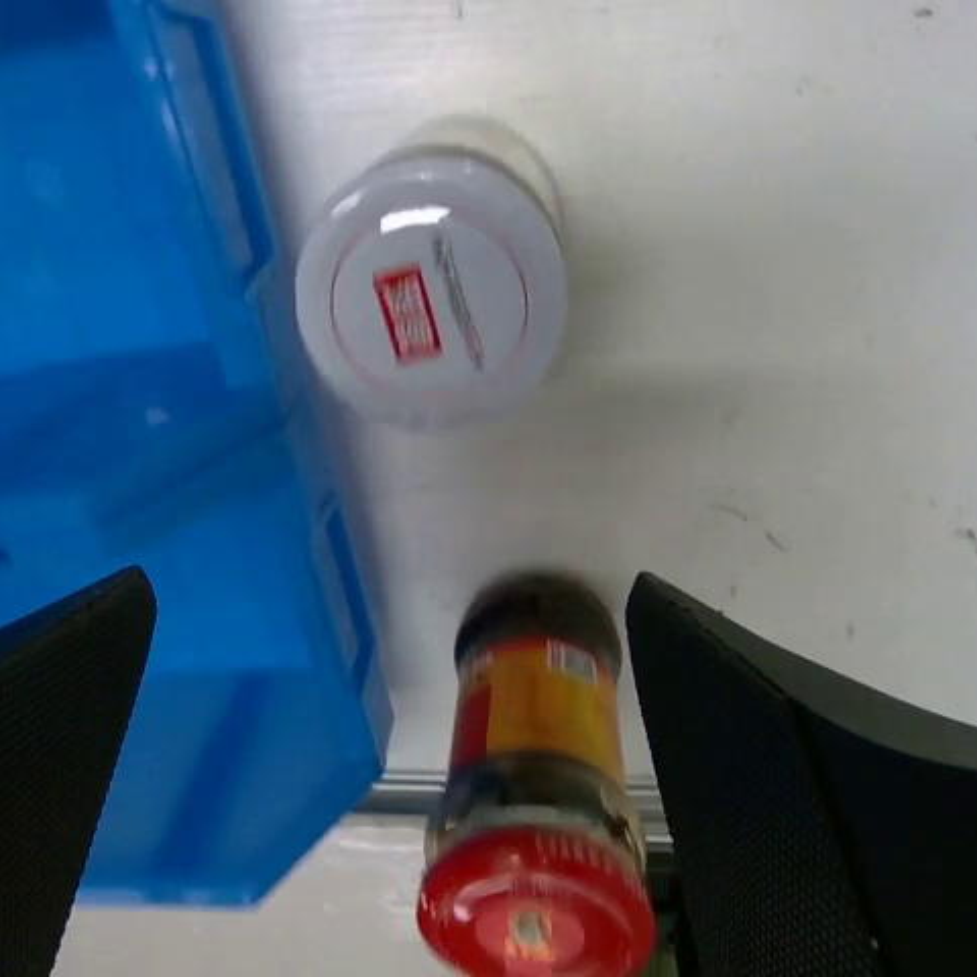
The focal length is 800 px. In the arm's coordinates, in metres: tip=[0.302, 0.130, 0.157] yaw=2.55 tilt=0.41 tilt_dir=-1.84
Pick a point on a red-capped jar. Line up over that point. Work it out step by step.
Red-capped jar: pixel (540, 813)
Going straight down, the gripper lands at: (465, 348)
Offset right in the picture: about 0.035 m
Offset up in the picture: about -0.091 m
Picture right, in the arm's axes = (cos(yaw), sin(yaw)) = (cos(2.55), sin(2.55)) = (-0.830, 0.558)
Picture up, in the arm's axes = (-sin(yaw), cos(yaw)) = (-0.558, -0.830)
Move = offset right * picture right + offset up * picture up = 0.035 * (-0.830, 0.558) + (-0.091) * (-0.558, -0.830) = (0.022, 0.095) m
New position = tip + move = (0.302, 0.130) + (0.022, 0.095) = (0.324, 0.225) m
Length of the move = sqrt(0.022^2 + 0.095^2) = 0.098 m
Already lined up (within 0.02 m)? 0.098 >= 0.02, so no
